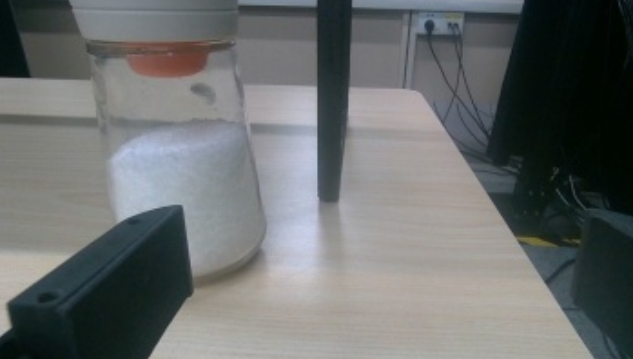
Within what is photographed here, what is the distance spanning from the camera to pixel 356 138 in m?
0.361

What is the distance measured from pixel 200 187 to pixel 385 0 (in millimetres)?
1519

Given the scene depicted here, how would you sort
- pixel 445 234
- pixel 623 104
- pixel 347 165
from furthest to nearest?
pixel 623 104
pixel 347 165
pixel 445 234

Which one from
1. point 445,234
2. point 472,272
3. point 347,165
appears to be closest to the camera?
point 472,272

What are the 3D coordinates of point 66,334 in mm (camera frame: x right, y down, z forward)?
(-33, 20, 53)

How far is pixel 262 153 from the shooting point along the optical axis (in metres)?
0.331

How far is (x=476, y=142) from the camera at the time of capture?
1684 mm

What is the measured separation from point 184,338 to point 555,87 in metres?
1.333

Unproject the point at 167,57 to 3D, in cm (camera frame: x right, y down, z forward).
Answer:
(-5.3, -4.4, 14.6)

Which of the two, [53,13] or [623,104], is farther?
[53,13]

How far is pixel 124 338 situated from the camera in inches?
2.58

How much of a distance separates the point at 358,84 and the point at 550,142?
30.01 inches

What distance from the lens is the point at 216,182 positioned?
6.47 inches

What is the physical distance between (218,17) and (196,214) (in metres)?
0.077

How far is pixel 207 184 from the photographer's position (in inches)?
6.41

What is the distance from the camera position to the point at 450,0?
4.813 ft

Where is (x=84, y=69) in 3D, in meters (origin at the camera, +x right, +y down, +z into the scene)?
(-0.983, -0.466, 1.752)

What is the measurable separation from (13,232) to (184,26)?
6.61 inches

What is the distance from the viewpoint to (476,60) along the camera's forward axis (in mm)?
1549

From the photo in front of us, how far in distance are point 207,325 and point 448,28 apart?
1.591 metres

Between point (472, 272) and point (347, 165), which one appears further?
point (347, 165)

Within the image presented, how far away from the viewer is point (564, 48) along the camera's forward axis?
112.7 centimetres
